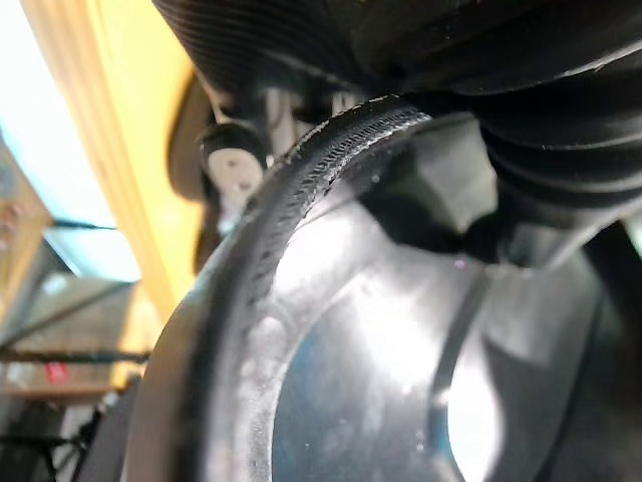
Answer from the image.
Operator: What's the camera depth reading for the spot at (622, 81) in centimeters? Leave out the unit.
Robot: 4.1
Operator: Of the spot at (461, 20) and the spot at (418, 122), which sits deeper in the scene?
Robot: spot at (418, 122)
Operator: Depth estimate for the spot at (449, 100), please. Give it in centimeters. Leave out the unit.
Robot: 6.3
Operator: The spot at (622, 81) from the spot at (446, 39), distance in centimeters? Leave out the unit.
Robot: 2.5
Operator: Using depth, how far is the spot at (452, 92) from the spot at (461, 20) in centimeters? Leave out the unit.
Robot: 1.7
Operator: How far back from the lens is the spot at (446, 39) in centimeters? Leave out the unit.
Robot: 4.8
